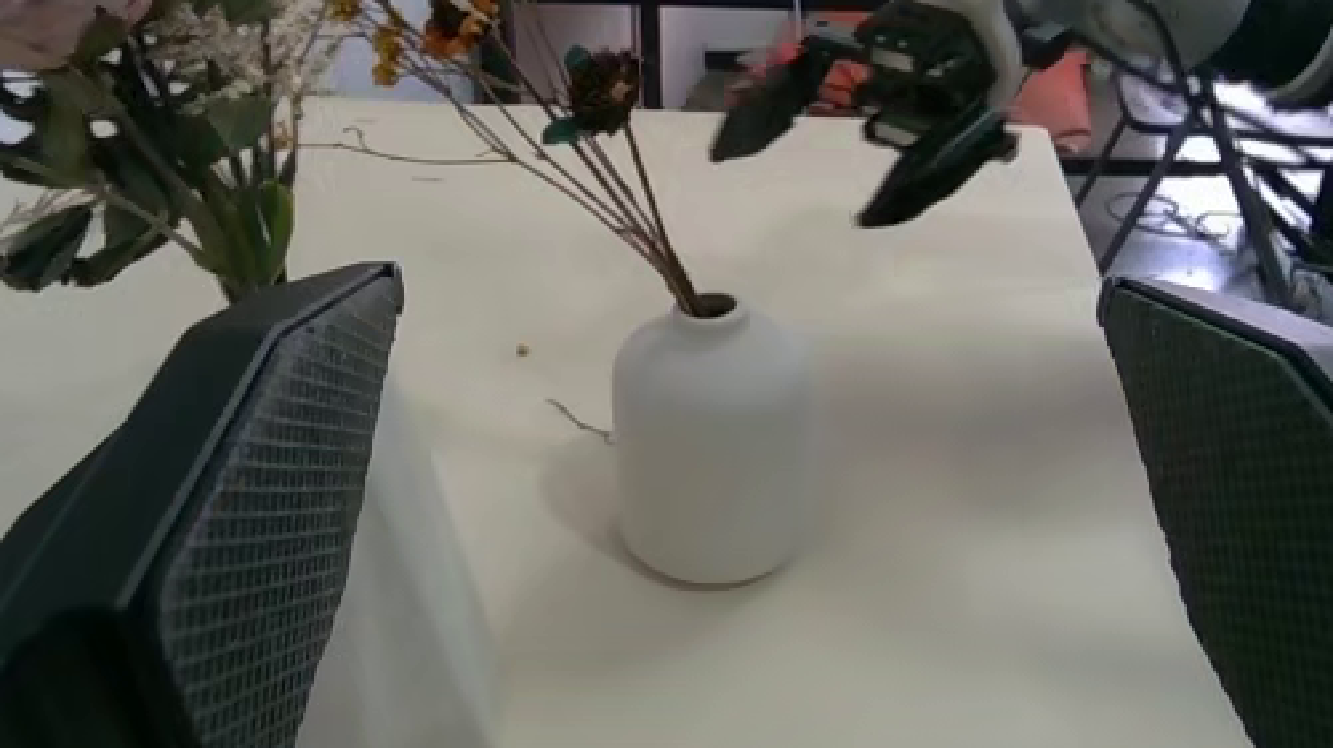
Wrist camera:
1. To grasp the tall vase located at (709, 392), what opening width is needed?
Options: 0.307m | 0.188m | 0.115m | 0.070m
0.070m
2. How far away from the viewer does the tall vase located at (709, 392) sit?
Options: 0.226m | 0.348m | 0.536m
0.348m
